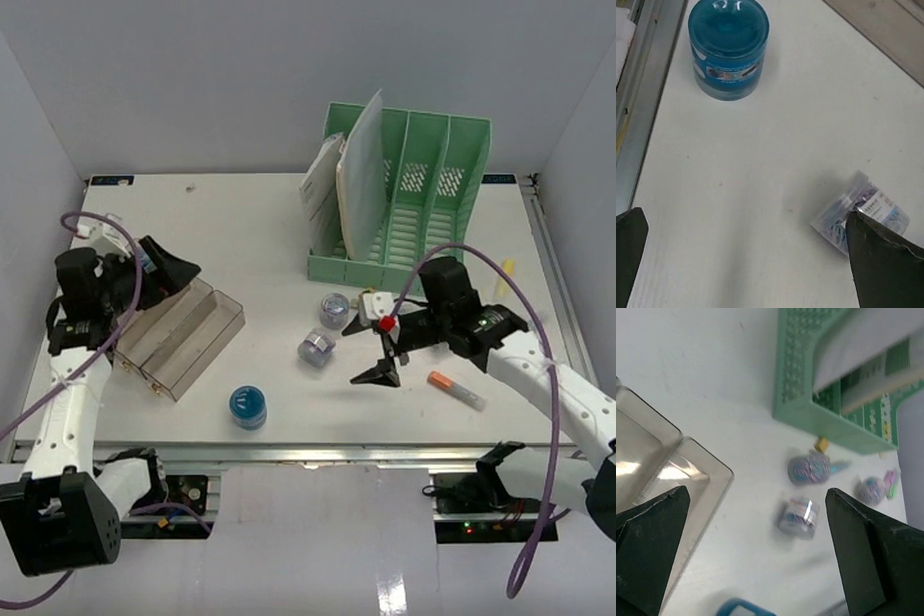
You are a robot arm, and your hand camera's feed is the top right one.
Prompt: how far to the blue jar at column 728, row 42 from the fingertips
Tell me briefly.
Response: The blue jar at column 728, row 42 is 191 mm away.

